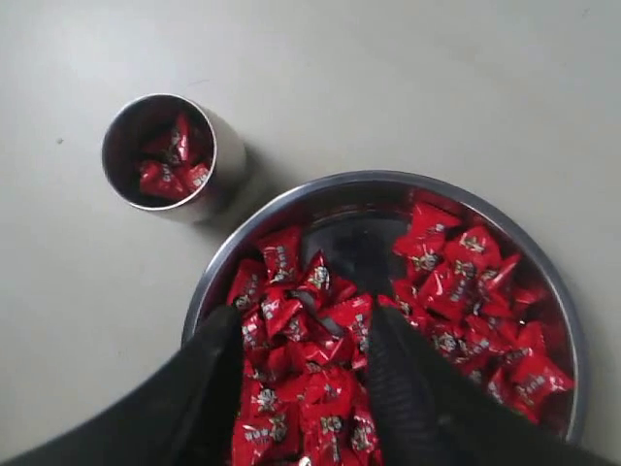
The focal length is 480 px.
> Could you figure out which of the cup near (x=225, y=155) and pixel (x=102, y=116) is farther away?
Pixel (x=102, y=116)
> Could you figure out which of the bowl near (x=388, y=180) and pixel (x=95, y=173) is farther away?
Pixel (x=95, y=173)
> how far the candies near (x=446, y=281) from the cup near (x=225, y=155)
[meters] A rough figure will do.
Around 0.15m
